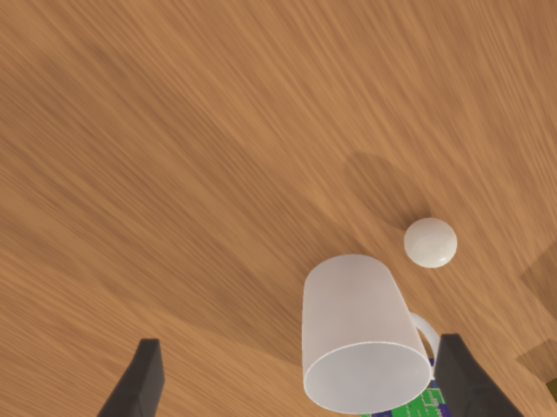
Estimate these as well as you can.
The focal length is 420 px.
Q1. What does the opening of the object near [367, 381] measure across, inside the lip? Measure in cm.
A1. Approx. 9.3 centimeters

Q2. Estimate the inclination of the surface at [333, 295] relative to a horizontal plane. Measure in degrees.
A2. Approx. 86°

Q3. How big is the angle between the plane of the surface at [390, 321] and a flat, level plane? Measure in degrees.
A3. Approx. 88°

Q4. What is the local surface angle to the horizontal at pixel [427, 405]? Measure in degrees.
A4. Approx. 90°

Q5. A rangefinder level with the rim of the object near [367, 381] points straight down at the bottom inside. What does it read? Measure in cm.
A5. Approx. 9.2 centimeters

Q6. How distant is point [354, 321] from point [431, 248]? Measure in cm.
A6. Approx. 8.1 centimeters

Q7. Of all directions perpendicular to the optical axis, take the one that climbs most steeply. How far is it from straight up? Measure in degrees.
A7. Approx. 54°

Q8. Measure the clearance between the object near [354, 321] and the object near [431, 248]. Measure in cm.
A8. Approx. 2.7 centimeters

